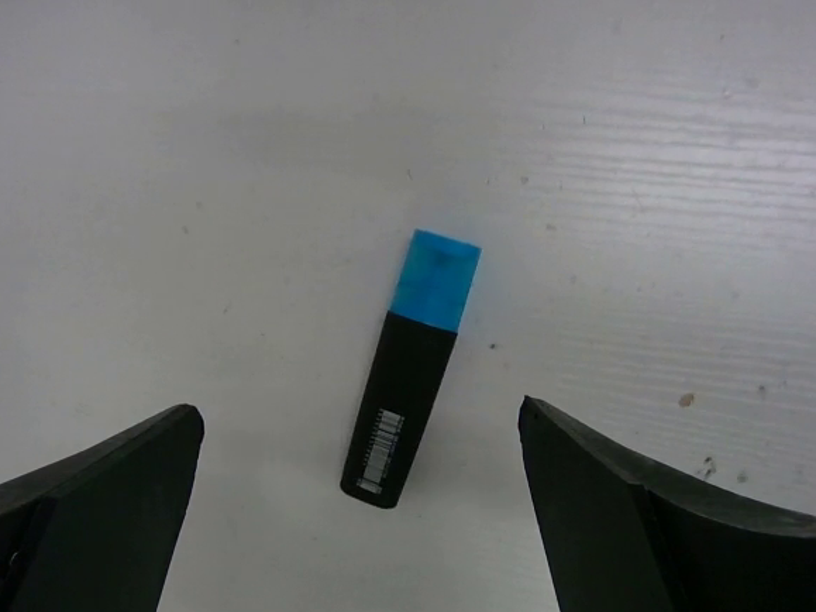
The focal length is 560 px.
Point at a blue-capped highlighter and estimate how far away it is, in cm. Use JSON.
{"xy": [424, 313], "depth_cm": 20.0}
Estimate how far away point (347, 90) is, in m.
0.217
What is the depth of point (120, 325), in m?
0.243
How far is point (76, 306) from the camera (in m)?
0.248
